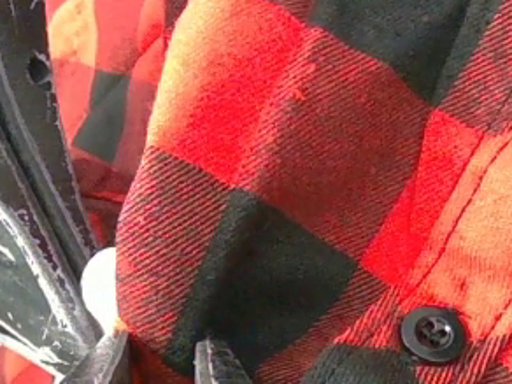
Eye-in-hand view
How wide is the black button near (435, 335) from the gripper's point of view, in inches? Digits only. 0.5
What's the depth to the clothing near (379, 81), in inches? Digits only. 5.6
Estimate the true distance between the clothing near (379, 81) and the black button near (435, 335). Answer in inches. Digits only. 2.1
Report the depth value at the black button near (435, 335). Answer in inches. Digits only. 5.1
